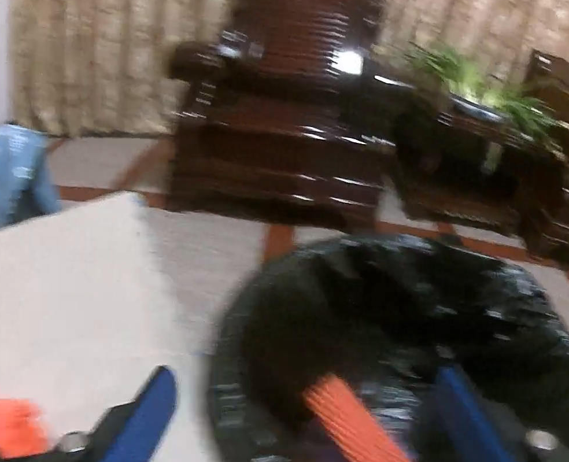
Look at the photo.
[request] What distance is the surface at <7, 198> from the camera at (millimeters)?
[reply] 586 mm
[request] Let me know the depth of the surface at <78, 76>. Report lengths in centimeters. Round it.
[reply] 174 cm
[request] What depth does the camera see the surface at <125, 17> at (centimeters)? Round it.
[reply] 159 cm
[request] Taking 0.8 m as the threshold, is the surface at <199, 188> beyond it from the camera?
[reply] Yes
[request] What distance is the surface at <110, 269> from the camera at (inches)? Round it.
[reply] 13 in
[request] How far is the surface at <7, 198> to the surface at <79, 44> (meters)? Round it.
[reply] 1.62 m
